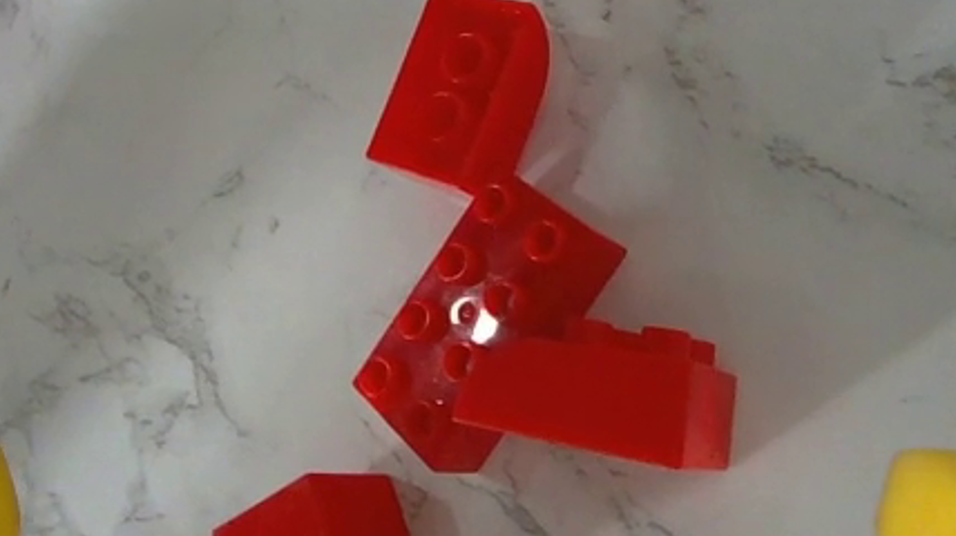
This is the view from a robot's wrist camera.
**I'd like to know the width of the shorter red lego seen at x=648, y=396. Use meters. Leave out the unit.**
0.024

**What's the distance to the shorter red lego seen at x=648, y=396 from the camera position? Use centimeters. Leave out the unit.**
15.9

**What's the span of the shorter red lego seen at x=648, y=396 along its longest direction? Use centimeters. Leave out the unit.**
5.1

